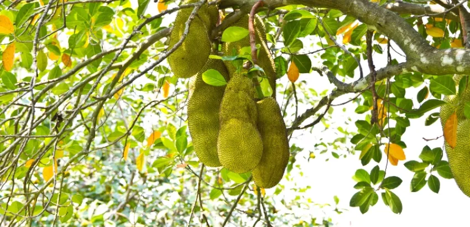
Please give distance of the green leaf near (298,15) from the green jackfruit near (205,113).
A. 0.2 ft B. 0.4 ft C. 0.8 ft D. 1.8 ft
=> D
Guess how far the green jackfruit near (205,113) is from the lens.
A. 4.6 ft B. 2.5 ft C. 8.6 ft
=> C
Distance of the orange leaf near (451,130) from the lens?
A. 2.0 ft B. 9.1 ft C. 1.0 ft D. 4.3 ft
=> B
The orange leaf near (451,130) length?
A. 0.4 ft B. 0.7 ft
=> A
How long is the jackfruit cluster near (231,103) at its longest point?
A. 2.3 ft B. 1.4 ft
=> A
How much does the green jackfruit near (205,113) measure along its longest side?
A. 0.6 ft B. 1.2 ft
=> B
